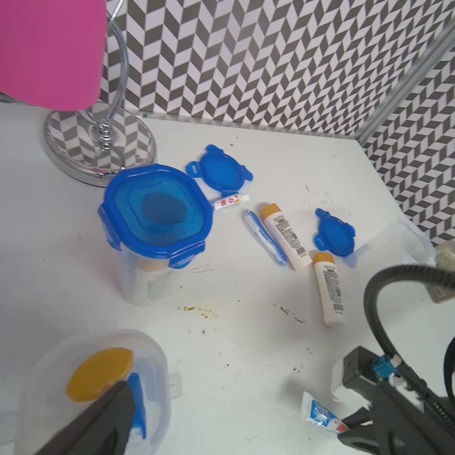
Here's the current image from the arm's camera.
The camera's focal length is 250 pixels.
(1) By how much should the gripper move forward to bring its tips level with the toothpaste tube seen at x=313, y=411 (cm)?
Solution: Roughly 12.2 centimeters
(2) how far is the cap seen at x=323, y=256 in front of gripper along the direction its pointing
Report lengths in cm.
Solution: Roughly 33.2 centimeters
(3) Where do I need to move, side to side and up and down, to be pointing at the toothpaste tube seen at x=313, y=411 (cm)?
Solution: Right: 8.3 centimeters, down: 21.0 centimeters
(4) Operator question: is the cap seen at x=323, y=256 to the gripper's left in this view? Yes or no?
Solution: No
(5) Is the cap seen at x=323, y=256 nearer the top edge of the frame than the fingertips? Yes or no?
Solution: Yes
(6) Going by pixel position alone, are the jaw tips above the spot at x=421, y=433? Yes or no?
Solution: Yes
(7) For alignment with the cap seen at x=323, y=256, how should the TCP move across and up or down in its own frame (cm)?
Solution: Right: 14.5 centimeters, down: 13.4 centimeters
